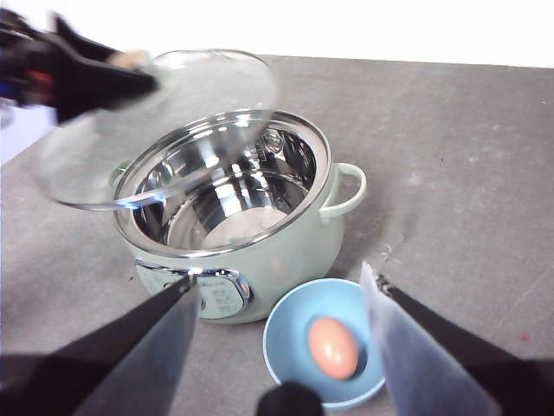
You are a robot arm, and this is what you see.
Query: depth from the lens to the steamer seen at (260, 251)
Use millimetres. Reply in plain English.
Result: The camera sees the steamer seen at (260, 251) at a depth of 348 millimetres.
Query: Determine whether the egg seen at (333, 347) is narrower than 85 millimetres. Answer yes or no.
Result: Yes.
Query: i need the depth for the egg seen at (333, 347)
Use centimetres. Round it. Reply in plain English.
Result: Seen from the camera, the egg seen at (333, 347) lies at a depth of 36 centimetres.
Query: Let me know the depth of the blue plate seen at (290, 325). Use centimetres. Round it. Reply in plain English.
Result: The camera sees the blue plate seen at (290, 325) at a depth of 39 centimetres.
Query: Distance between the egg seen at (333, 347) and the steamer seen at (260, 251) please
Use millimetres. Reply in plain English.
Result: The vector from the egg seen at (333, 347) to the steamer seen at (260, 251) has a length of 112 millimetres.
